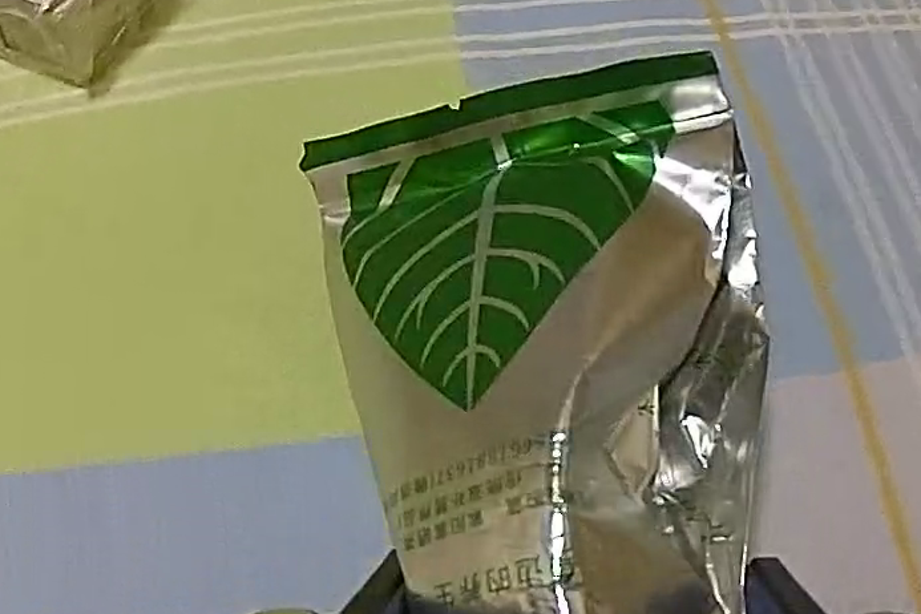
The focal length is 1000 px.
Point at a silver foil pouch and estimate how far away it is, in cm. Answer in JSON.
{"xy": [538, 258], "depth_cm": 14.9}
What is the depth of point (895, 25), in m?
0.27
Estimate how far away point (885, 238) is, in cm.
23.4
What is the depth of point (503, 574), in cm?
12.7
